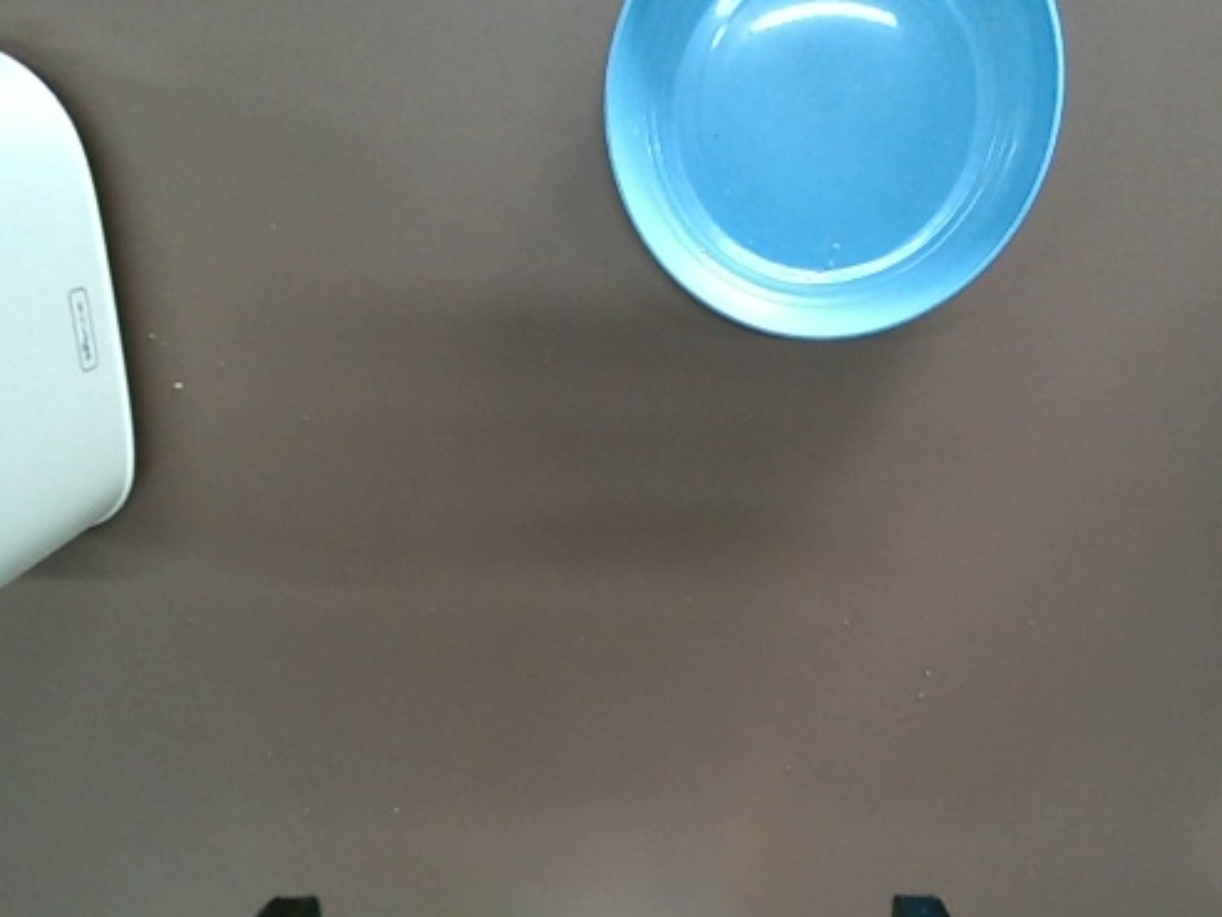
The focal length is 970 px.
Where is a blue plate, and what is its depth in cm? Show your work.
Location: (838, 113)
Opposite edges: (609, 141), (1054, 141)
Size in pixels = 1054 - 609 = 445 px
Physical size: about 19.5 cm
Depth = focal length * physical size / size in pixels = 970 * 19.5 / 445 = 42.5 cm
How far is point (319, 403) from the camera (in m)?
0.500
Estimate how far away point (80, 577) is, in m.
0.545
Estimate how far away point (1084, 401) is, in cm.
49.6
